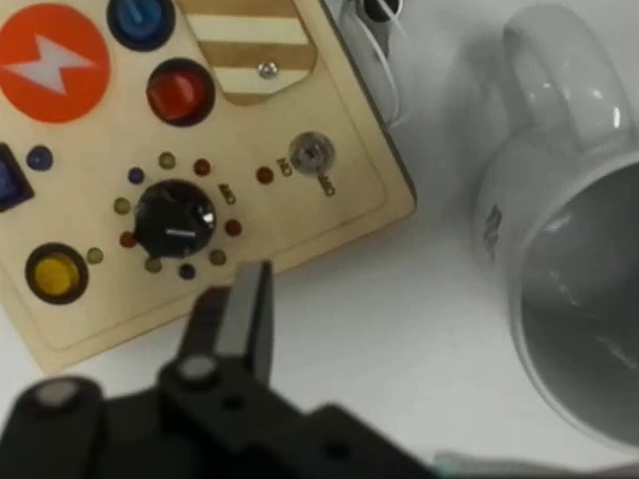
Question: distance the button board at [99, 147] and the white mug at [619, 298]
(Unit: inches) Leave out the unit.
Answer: 7.4

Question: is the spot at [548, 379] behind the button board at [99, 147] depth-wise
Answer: no

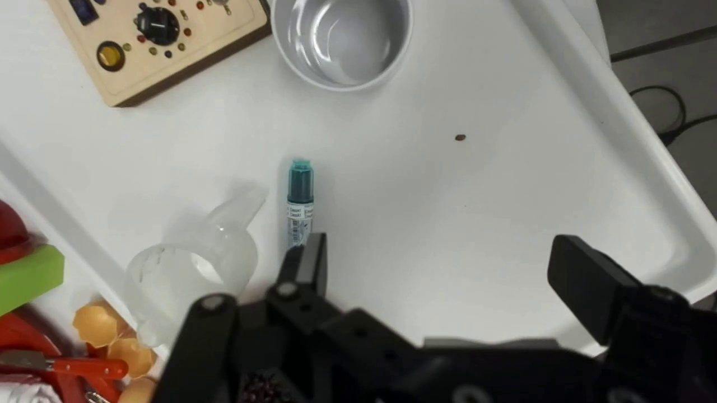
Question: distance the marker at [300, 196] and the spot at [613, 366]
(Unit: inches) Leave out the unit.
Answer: 10.9

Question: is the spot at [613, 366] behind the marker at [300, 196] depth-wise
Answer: no

